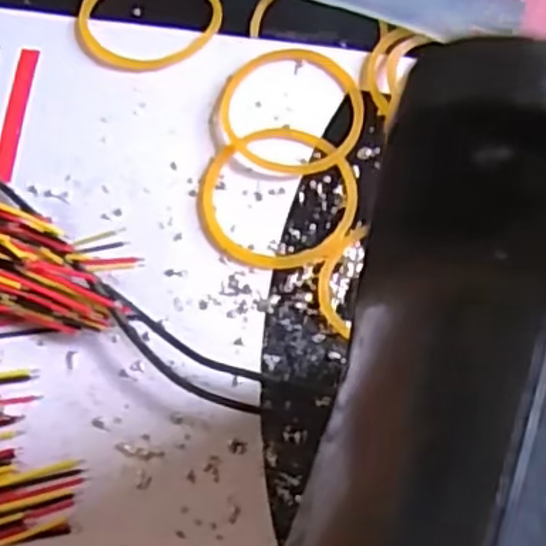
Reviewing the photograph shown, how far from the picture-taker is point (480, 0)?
0.175 meters

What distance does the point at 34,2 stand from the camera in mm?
188

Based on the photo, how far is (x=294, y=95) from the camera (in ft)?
0.565

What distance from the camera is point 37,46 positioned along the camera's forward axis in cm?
17.9

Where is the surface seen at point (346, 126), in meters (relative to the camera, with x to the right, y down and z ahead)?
(0.016, -0.031, 0.170)

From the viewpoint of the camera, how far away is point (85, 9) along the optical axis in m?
0.180

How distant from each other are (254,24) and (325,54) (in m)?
0.019

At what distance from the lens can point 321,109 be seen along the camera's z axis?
0.171 metres

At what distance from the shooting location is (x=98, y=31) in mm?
179

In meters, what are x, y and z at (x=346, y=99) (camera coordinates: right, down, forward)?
(0.016, -0.037, 0.171)

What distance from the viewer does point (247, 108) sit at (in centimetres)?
17.1

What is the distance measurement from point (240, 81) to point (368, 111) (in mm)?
28

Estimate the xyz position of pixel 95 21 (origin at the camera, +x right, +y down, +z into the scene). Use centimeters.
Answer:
(-3.8, -5.5, 18.0)

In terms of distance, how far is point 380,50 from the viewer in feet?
0.573

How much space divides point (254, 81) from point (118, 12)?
0.036 meters

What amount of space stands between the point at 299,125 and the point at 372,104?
16 millimetres
